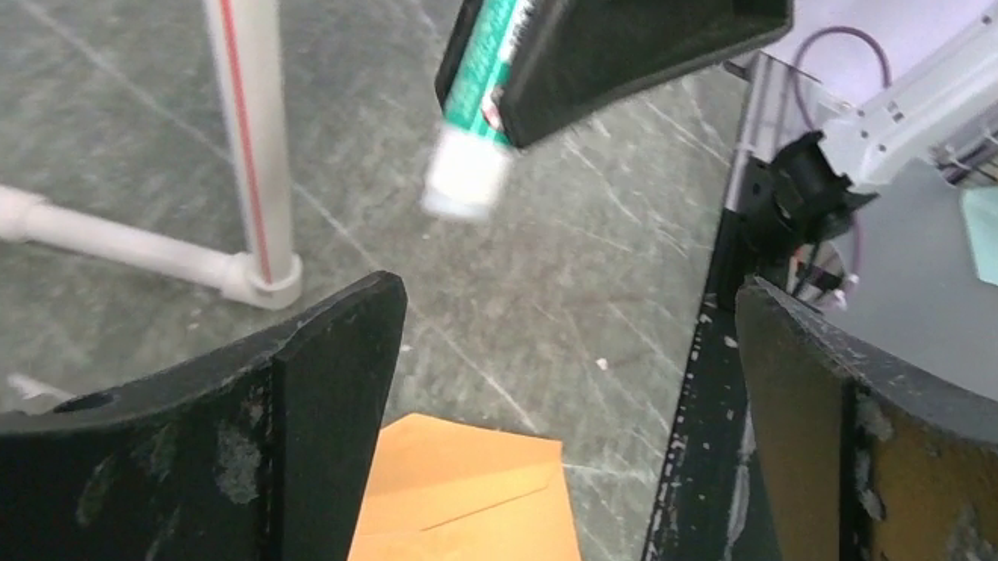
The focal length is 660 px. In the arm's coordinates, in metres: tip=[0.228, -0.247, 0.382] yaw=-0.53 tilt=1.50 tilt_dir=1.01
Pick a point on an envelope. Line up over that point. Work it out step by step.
Envelope: pixel (466, 504)
Where the gripper would land: (408, 531)
Offset right in the image: about 0.037 m
Offset up in the image: about 0.020 m
Image right, in the arm's axes = (cos(yaw), sin(yaw)) = (cos(-0.53), sin(-0.53)) = (0.863, -0.506)
Image up, in the arm's axes = (-sin(yaw), cos(yaw)) = (0.506, 0.863)
Move = offset right * image right + offset up * image up = 0.037 * (0.863, -0.506) + 0.020 * (0.506, 0.863) = (0.042, -0.001) m
New position = tip + move = (0.228, -0.247) + (0.042, -0.001) = (0.270, -0.248) m
Distance to move = sqrt(0.042^2 + (-0.001)^2) = 0.042 m
Already lined up (within 0.02 m)? 0.042 >= 0.02, so no
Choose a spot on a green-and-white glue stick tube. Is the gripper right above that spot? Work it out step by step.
Green-and-white glue stick tube: pixel (471, 167)
Where the gripper would land: (408, 531)
Offset right in the image: about -0.027 m (as if seen from straight overhead; perspective puts the point's pixel right of the landing spot)
Offset up in the image: about 0.017 m
Image right, in the arm's axes = (cos(yaw), sin(yaw)) = (cos(-0.53), sin(-0.53)) = (0.863, -0.506)
Image up, in the arm's axes = (-sin(yaw), cos(yaw)) = (0.506, 0.863)
Move = offset right * image right + offset up * image up = -0.027 * (0.863, -0.506) + 0.017 * (0.506, 0.863) = (-0.015, 0.028) m
New position = tip + move = (0.228, -0.247) + (-0.015, 0.028) = (0.213, -0.219) m
Distance to move = sqrt((-0.015)^2 + 0.028^2) = 0.032 m
Lined up (within 0.02 m)? 0.032 >= 0.02, so no
